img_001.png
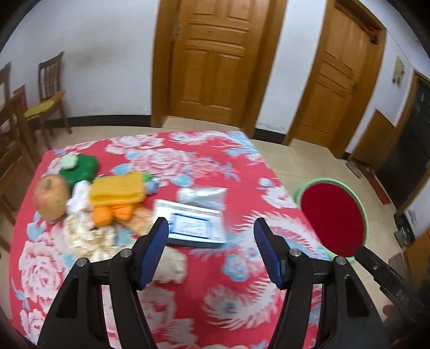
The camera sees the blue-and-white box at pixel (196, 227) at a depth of 7.5 in.
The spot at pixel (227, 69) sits 51.3 in from the camera.
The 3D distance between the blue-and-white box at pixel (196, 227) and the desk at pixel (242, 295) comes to 4.1 in.
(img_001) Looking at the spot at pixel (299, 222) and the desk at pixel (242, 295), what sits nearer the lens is the desk at pixel (242, 295).
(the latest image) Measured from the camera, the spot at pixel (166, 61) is 46.4 in away.
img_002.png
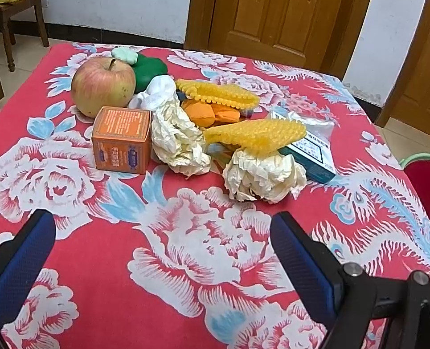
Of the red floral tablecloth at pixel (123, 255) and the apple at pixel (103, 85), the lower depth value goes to the red floral tablecloth.
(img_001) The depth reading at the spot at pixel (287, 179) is 48.3 in.
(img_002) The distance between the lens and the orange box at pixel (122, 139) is 8.6 in.
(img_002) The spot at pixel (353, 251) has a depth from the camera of 9.3 in.
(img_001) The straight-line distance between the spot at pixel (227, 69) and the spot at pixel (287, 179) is 44.3 in.
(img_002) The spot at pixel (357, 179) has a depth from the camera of 12.1 in.
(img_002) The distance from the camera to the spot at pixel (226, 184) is 9.5 in.
